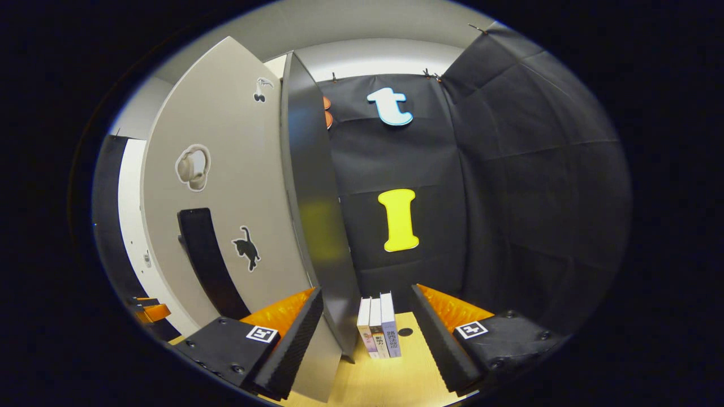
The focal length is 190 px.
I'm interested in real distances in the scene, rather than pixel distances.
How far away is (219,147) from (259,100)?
0.144 meters

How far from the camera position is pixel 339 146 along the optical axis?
728 millimetres

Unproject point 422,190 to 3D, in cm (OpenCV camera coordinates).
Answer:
(25.9, -8.8, 74.4)

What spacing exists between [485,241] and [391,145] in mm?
630

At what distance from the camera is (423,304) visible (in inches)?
4.01

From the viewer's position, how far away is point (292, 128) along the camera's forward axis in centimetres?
29.7

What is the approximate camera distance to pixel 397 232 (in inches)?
29.16

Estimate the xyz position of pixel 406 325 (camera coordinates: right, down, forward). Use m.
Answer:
(0.174, 0.532, 0.559)

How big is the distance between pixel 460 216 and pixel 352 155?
0.582 m

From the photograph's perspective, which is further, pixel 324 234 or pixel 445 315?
pixel 324 234

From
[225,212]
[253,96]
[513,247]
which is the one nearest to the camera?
[225,212]

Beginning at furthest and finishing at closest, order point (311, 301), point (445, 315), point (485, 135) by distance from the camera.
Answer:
point (485, 135) > point (311, 301) > point (445, 315)

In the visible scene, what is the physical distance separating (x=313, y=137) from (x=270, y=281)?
0.380 metres

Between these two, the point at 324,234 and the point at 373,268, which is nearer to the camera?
the point at 324,234

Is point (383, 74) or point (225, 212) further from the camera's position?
point (383, 74)

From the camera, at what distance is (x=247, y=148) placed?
194 millimetres

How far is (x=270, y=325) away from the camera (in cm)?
7.0

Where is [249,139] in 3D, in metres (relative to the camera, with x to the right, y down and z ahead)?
(-0.157, -0.108, 0.198)

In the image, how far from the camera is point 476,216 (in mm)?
685

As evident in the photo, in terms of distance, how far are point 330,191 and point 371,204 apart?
0.874 feet

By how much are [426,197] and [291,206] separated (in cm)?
60.8

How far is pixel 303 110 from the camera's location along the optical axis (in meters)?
0.358

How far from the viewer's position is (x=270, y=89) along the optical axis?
233 mm
